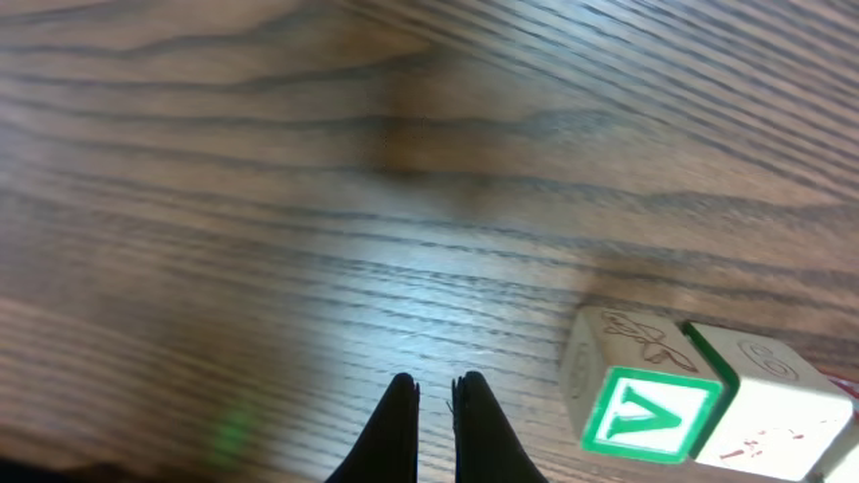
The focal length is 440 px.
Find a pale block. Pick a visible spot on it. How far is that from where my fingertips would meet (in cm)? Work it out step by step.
Where the fingertips would meet: at (427, 397), depth ≈ 9.5 cm
Pale block: at (639, 381), depth ≈ 11.0 cm
Ahead = object depth − fingertip depth = 11.0 − 9.5 = 1.5 cm
Right of the fingertips ≈ 5.4 cm
Down from the fingertips ≈ 0.2 cm
Straight-line distance = √(ahead² + right² + down²) = √(1.5² + 5.4² + 0.2²) = 5.6 cm
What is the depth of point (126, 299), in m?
0.14
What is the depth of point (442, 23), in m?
0.11
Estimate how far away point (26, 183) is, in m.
0.13
